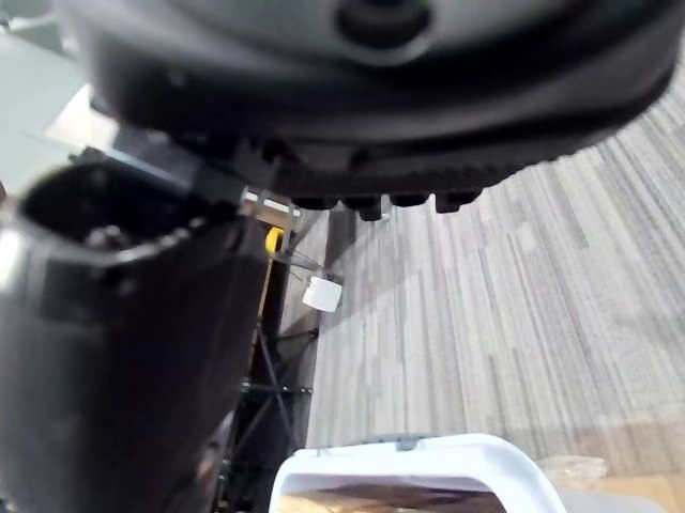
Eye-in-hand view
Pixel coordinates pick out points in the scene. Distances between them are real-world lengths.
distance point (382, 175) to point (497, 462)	0.20 m
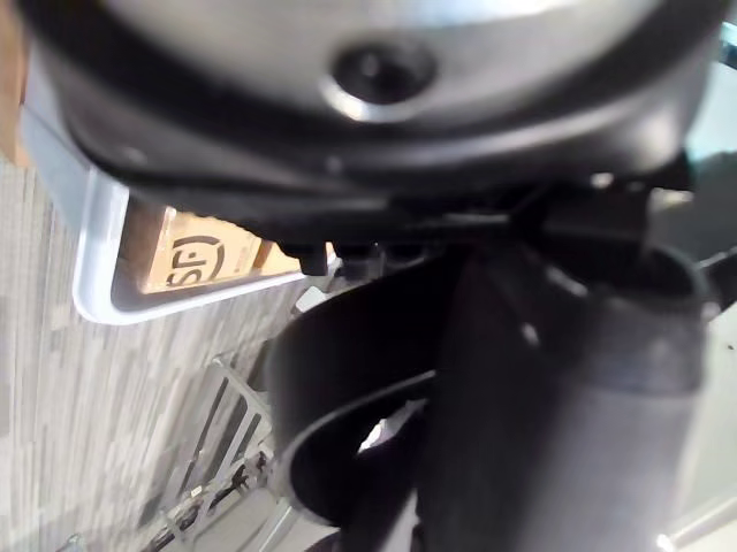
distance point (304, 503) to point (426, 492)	0.06 m
